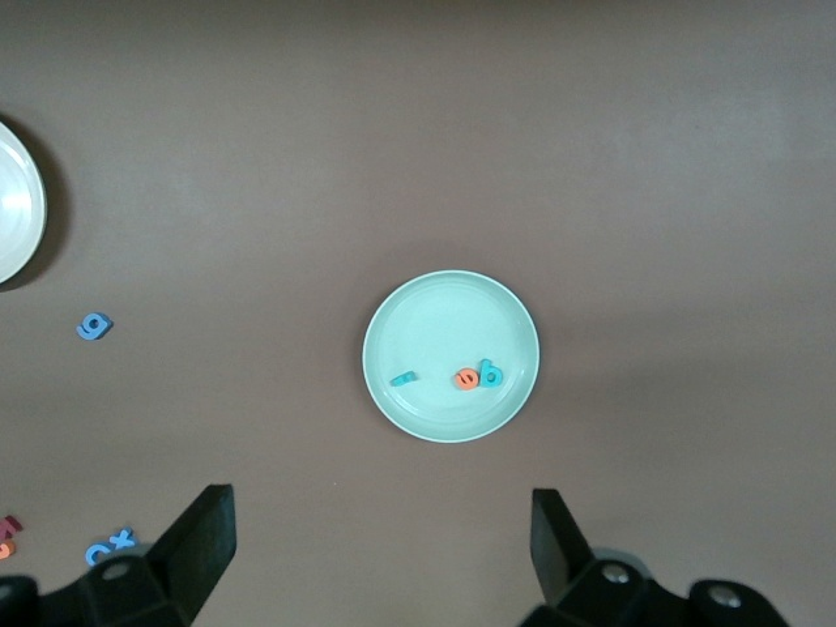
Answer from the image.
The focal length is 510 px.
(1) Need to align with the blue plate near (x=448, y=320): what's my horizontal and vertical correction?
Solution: The horizontal and vertical correction to target the blue plate is 4.6 centimetres right and 0.5 centimetres up.
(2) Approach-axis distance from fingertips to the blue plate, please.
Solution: The remaining forward travel before the fingers are even with the blue plate is 42.2 centimetres.
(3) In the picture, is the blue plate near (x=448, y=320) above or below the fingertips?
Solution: The blue plate near (x=448, y=320) appears above the fingertips in the picture.
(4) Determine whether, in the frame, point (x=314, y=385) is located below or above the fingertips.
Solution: Point (x=314, y=385) appears above the fingertips in the frame.
